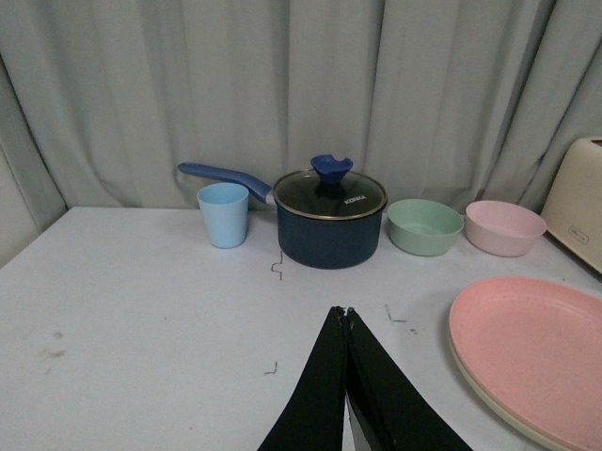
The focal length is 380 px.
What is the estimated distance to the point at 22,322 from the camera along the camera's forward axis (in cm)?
45.4

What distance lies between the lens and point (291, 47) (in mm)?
509

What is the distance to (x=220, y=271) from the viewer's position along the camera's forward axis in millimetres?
547

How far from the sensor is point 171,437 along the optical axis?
33.4 centimetres

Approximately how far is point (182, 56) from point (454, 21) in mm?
376

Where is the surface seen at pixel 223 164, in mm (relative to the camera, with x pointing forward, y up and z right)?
(615, 109, -127)

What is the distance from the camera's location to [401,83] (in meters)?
0.534

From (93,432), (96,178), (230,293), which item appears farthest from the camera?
(96,178)

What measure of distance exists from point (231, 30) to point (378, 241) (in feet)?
1.209

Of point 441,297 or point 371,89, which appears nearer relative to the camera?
point 441,297

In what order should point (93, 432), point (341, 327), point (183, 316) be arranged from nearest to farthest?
1. point (341, 327)
2. point (93, 432)
3. point (183, 316)

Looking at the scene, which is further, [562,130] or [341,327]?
[562,130]

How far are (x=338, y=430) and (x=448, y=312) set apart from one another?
45.5cm

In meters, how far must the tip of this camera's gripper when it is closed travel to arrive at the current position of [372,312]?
0.390

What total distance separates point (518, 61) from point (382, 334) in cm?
42.9

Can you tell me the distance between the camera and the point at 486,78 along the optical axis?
55.1 centimetres

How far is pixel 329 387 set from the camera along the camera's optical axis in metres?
0.070

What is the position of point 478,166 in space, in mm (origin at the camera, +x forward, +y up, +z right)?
(621, 107, 295)

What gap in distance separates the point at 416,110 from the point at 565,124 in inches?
9.71

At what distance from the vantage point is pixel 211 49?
51.4 cm

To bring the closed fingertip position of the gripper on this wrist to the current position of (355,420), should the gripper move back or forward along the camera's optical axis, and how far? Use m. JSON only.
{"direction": "back", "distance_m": 0.019}

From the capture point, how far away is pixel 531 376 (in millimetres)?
380

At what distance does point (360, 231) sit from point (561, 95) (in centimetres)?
36.9

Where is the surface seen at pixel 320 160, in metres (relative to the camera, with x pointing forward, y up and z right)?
(0.537, 0.101, 0.028)

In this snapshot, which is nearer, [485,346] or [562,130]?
[485,346]

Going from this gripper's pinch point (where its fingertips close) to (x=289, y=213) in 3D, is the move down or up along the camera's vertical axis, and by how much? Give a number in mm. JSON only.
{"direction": "up", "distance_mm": 45}

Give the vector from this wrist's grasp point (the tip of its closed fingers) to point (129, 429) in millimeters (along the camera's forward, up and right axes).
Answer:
(237, -160, -165)
